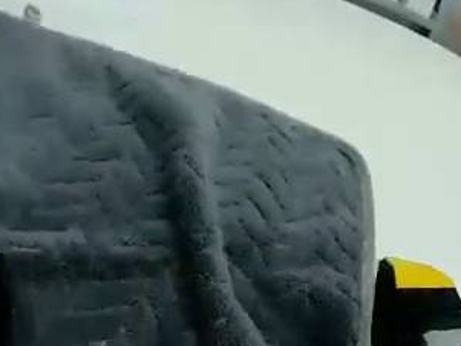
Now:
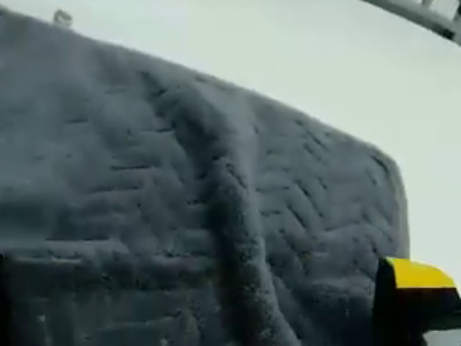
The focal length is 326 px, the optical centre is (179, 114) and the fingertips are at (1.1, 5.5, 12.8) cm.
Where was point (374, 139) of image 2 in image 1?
[341, 132]
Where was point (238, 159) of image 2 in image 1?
[196, 152]
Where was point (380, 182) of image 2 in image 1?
[344, 173]
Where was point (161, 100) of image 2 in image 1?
[123, 94]
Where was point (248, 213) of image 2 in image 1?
[205, 204]
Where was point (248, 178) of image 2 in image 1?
[206, 169]
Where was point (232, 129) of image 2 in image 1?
[191, 122]
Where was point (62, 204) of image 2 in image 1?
[24, 196]
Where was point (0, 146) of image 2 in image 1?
out of view
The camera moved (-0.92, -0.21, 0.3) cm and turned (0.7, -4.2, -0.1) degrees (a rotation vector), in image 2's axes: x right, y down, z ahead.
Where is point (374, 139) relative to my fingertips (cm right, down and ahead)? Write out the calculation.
In image 1: (341, 132)
Lens distortion: too large to triangulate
Depth ≈ 24.4 cm
Right of the camera ≈ 16.8 cm
Down from the camera ≈ 2.2 cm
From the fingertips = (right, down, depth) − fingertips = (16.8, 2.2, 24.4) − (1.1, 5.5, 12.8) = (15.7, -3.3, 11.6) cm
Is that point where the fingertips would close? no
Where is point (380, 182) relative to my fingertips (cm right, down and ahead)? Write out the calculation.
In image 1: (344, 173)
Lens distortion: too large to triangulate
Depth ≈ 18.7 cm
Right of the camera ≈ 13.6 cm
Down from the camera ≈ 4.7 cm
From the fingertips = (right, down, depth) − fingertips = (13.6, 4.7, 18.7) − (1.1, 5.5, 12.8) = (12.5, -0.8, 5.9) cm
Is that point where the fingertips would close? no
